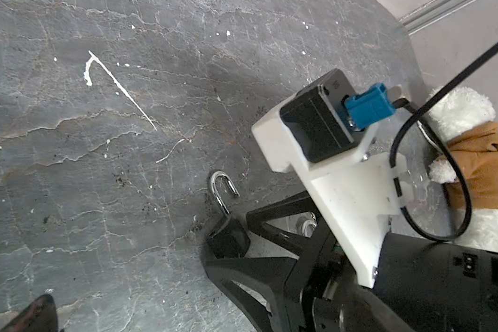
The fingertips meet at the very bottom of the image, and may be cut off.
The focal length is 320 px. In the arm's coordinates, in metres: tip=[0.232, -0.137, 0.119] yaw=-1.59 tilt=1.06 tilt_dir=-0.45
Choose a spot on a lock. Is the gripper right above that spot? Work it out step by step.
Lock: at (226, 240)
Where the gripper would land: (83, 310)
Error right in the image ≈ 0.093 m
Error up in the image ≈ 0.040 m
Image right, in the arm's axes = (cos(yaw), sin(yaw)) = (cos(-1.59), sin(-1.59)) = (-0.019, -1.000)
Image up, in the arm's axes = (-sin(yaw), cos(yaw)) = (1.000, -0.019)
Move = error right × image right + error up × image up = 0.093 × (-0.019, -1.000) + 0.040 × (1.000, -0.019) = (0.038, -0.094) m
New position = tip + move = (0.232, -0.137) + (0.038, -0.094) = (0.270, -0.231) m
Length of the move = √(0.038² + (-0.094)²) = 0.101 m
Lined up (within 0.02 m)? 0.101 ≥ 0.02, so no
